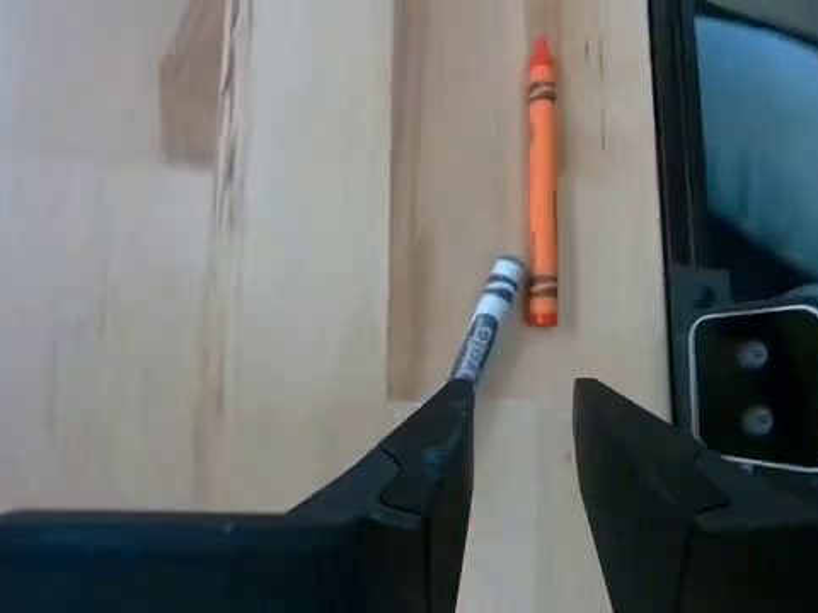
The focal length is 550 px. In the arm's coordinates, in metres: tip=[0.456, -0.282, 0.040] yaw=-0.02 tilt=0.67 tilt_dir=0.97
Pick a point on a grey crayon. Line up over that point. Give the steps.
Grey crayon: at (484, 324)
Where the gripper would land: (453, 411)
Offset right in the image ≈ 0.007 m
Offset up in the image ≈ 0.023 m
Image right, in the arm's axes = (cos(yaw), sin(yaw)) = (cos(-0.02), sin(-0.02)) = (1.000, -0.020)
Image up, in the arm's axes = (-sin(yaw), cos(yaw)) = (0.020, 1.000)
Move = offset right × image right + offset up × image up = 0.007 × (1.000, -0.020) + 0.023 × (0.020, 1.000) = (0.007, 0.023) m
Goal = tip + move = (0.456, -0.282) + (0.007, 0.023) = (0.463, -0.259) m
Length of the move = √(0.007² + 0.023²) = 0.024 m
Lined up already (within 0.02 m)? 0.024 ≥ 0.02, so no
